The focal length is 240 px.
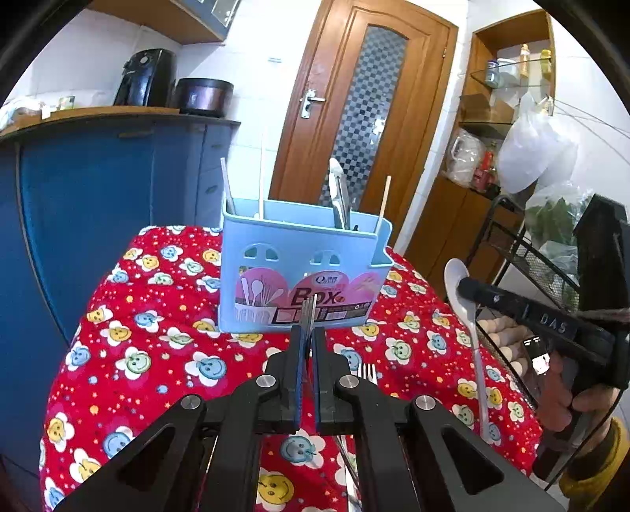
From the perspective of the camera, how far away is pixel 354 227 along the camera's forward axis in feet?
0.966

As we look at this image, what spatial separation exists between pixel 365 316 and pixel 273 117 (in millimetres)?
1301

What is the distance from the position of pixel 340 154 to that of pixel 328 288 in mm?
1247

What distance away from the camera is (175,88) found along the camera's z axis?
31.92 inches

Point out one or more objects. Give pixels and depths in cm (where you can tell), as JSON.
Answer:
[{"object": "metal fork", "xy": [308, 313]}, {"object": "red flowered tablecloth", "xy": [150, 343], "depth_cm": 20.0}, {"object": "light blue utensil box", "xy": [301, 272], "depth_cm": 22.6}, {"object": "cooker", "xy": [205, 97], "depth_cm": 85.7}, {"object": "air fryer", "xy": [148, 79]}, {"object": "wooden door", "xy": [354, 102], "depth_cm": 111.8}]

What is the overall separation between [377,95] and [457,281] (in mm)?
1372

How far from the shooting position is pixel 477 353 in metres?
0.157

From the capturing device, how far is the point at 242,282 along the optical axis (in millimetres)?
220

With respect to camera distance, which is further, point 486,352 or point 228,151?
point 228,151

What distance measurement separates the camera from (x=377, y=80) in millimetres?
1035

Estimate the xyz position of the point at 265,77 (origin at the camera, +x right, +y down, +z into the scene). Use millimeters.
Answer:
(-252, -1090, 1044)

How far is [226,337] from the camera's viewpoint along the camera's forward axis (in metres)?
0.245

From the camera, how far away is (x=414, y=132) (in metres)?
1.187

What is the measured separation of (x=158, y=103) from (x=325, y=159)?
939mm

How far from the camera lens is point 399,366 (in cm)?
26.3

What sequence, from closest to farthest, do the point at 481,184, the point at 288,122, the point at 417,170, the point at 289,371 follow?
the point at 289,371
the point at 481,184
the point at 288,122
the point at 417,170

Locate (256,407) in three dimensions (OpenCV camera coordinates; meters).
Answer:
(-0.017, 0.043, 0.066)

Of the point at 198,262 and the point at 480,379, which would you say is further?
the point at 198,262
